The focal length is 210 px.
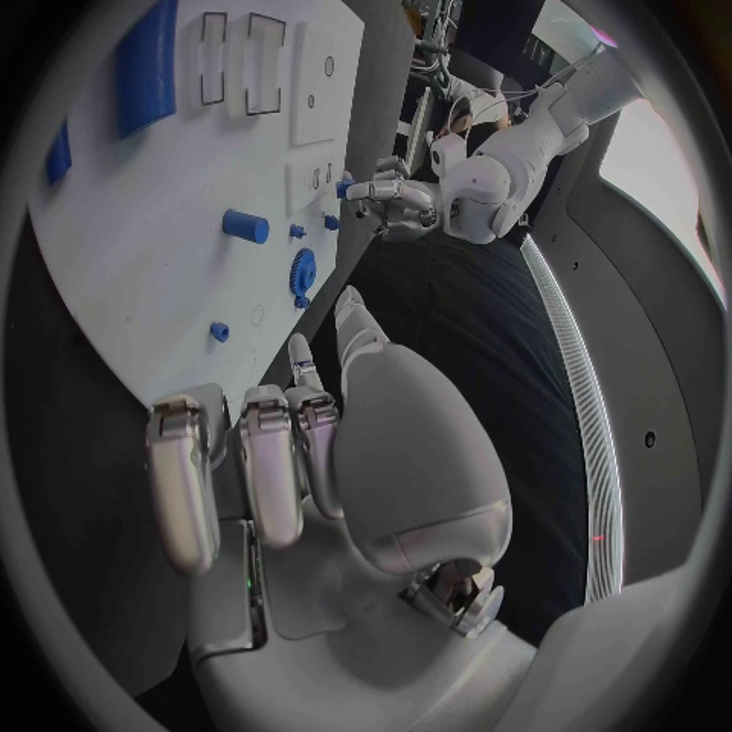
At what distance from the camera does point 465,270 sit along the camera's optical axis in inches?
54.73

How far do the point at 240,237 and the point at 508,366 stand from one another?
124.7 centimetres

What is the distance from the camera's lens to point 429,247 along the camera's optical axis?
4.707 ft

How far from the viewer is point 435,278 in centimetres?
121.8

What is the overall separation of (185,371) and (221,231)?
0.091 metres

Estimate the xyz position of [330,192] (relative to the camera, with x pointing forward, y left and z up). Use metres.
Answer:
(0.276, 0.048, 0.218)

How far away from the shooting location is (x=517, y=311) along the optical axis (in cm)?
130.4

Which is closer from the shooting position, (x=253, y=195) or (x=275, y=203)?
(x=253, y=195)

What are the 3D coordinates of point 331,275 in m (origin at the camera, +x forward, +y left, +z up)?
(0.432, 0.063, 0.161)

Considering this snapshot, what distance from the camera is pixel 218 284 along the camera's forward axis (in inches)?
5.44

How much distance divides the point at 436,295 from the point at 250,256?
113.2 centimetres

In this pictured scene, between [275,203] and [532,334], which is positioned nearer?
[275,203]

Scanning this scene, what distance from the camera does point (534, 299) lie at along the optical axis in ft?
5.143

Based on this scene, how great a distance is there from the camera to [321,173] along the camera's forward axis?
0.719 ft

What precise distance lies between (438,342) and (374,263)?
0.542 m

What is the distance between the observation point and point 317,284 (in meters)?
0.369

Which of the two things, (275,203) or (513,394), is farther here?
(513,394)
